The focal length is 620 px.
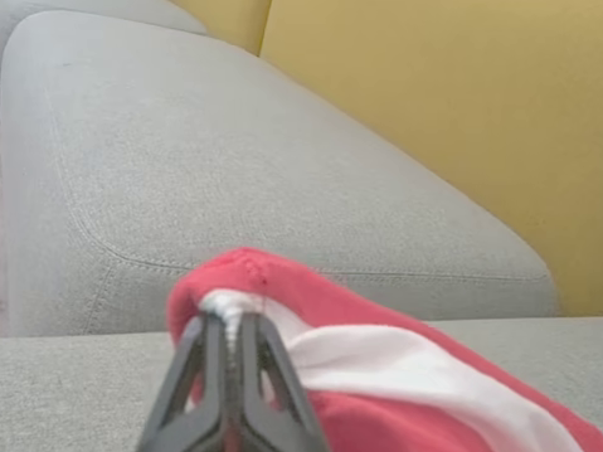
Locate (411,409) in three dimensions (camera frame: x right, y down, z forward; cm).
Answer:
(2.1, 3.5, 11.7)

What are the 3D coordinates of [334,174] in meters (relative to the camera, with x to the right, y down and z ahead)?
(0.035, -0.056, 0.708)

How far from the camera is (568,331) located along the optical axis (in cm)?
50.1

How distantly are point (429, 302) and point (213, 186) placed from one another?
238 millimetres

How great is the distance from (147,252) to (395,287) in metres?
0.239

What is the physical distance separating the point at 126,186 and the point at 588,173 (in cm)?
55.7

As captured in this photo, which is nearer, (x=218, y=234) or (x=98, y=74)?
(x=218, y=234)

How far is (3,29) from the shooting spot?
4.942ft

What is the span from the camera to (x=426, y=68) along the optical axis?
105.6 cm

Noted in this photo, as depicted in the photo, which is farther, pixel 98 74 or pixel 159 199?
pixel 98 74

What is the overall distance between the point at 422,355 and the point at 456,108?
2.988 ft

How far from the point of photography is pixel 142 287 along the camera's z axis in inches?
18.87

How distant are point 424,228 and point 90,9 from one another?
1158 millimetres

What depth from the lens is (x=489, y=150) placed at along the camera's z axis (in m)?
0.922

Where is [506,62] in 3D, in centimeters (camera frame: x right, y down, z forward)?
(28.4, -22.6, 92.0)

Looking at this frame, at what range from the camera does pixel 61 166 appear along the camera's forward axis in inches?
24.20

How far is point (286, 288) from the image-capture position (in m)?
0.122

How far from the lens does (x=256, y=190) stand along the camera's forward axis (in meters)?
0.613

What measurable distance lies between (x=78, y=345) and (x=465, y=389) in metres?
0.250

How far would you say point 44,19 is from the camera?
1.229 meters
